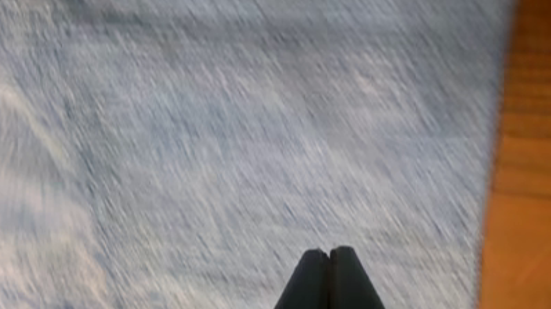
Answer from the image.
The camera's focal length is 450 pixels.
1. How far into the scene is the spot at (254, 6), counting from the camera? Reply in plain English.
Relative to the camera, the spot at (254, 6) sits at a depth of 14.4 centimeters.
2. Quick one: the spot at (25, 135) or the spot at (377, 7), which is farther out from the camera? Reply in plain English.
In this photo, of the spot at (377, 7) and the spot at (25, 135), the more distant one is the spot at (25, 135).
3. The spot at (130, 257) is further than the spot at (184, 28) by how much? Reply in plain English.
The spot at (130, 257) is more remote from the camera than the spot at (184, 28) by 5.2 centimeters.
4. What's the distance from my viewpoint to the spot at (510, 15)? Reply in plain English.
The picture puts the spot at (510, 15) at a depth of 11.9 centimeters.
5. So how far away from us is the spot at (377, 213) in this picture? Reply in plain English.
The z-distance from the camera to the spot at (377, 213) is 15.8 centimeters.
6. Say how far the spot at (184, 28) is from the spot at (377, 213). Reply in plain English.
The straight-line distance between the spot at (184, 28) and the spot at (377, 213) is 9.3 centimeters.
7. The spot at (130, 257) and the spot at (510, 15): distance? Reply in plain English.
In the real scene, the spot at (130, 257) and the spot at (510, 15) are separated by 17.9 centimeters, point to point.
